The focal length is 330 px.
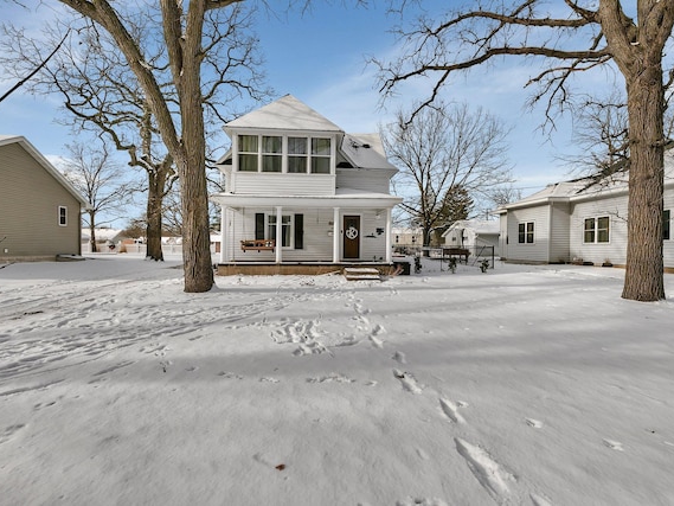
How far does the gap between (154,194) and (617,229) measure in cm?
2449

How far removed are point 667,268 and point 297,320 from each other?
16.4 meters

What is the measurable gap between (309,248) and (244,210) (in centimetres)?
309

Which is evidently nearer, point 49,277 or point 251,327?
point 251,327

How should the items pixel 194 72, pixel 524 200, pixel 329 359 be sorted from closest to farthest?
pixel 329 359
pixel 194 72
pixel 524 200

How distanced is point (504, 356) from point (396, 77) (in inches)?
338

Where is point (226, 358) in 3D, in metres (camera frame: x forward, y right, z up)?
(3.45, -1.15, -1.10)

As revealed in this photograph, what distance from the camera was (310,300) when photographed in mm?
7014

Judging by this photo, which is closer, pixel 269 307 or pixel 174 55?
pixel 269 307

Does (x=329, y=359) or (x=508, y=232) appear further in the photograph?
(x=508, y=232)

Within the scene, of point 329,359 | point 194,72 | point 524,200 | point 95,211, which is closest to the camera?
point 329,359

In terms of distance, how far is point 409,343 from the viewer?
3.99 metres

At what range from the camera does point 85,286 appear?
9261 mm

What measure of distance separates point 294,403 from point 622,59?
8993mm

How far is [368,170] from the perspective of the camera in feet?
47.9

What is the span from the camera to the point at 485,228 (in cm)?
3759

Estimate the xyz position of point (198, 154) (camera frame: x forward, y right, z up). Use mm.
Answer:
(7798, -3263, 2319)

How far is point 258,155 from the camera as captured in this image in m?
12.9

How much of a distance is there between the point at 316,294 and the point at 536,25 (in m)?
8.15

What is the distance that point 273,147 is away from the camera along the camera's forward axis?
13.0 m

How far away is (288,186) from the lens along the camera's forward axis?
42.7 ft

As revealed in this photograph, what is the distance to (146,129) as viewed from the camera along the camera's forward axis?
18238mm

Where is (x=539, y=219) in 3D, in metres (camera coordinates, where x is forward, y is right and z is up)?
(18.77, 11.86, 1.94)
